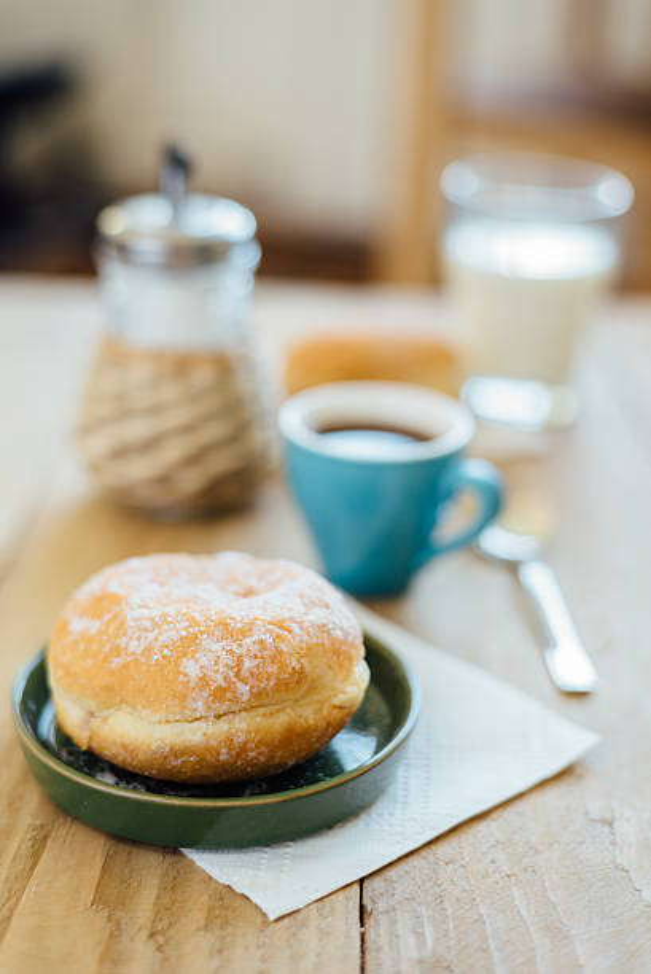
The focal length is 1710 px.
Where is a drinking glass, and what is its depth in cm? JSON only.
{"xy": [527, 268], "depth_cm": 77.0}
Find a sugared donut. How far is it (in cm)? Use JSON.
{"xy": [204, 664], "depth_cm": 45.2}
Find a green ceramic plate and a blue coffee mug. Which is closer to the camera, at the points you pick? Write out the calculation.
Green ceramic plate: pixel (226, 802), depth ≈ 43.9 cm
Blue coffee mug: pixel (382, 478), depth ≈ 57.2 cm
Depths: 43.9 < 57.2
Closer: green ceramic plate
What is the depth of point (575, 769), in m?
0.493
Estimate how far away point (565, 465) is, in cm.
70.8
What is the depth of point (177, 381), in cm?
62.5
